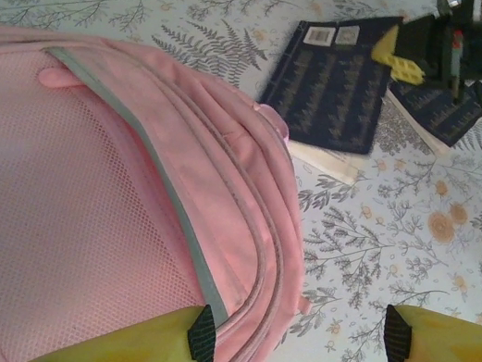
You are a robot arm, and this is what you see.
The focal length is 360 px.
Prompt: A gripper starting at the camera moves straight at a fixed speed. Which of the grey trim strip or the navy book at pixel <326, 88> takes more time to reach?
Response: The navy book.

Prompt: If this camera image were flipped horizontally once, which side of the grey trim strip would the navy book be on: right or left?
Response: Left.

Prompt: If the navy book slid sideways at a constant speed, which way, right or left, would get it out of the photo sooner?
Response: Right.

Prompt: Which side edge of the image, right or left, would the pink backpack at pixel <145, 190> reach first if pushed sideways along the shortest route out?
Response: Left.

Prompt: If an editor dragged the two together until they overlapped, respecting occlusion by depth, which of the grey trim strip or the navy book would stay fully visible?
Response: The grey trim strip.

